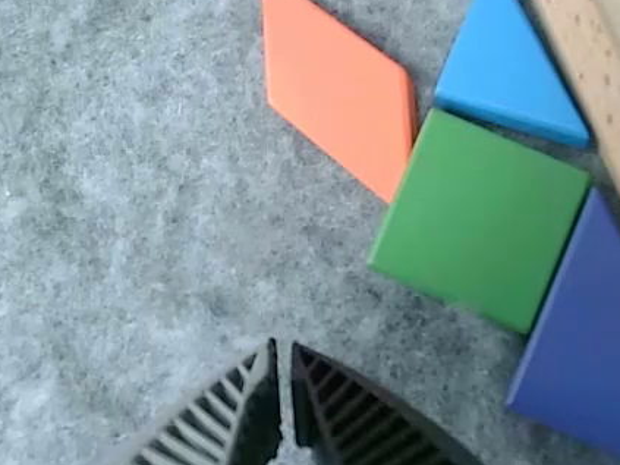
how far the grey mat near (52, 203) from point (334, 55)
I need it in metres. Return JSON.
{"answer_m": 0.072}
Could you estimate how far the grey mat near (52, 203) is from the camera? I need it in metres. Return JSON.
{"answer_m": 0.152}
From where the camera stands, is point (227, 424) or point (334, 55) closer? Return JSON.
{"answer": "point (227, 424)"}
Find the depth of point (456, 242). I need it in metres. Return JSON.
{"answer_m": 0.120}
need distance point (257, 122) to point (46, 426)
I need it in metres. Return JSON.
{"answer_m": 0.081}
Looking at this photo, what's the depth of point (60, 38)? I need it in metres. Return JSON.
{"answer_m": 0.157}
